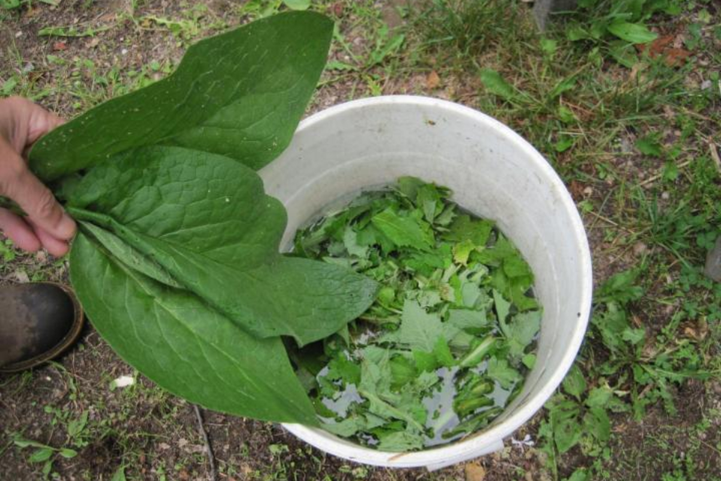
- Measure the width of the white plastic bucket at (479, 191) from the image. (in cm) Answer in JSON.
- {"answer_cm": 29.5}
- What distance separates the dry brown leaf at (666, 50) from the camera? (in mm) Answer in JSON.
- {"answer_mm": 1020}
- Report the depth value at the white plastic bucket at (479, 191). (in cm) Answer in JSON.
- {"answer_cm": 90.1}
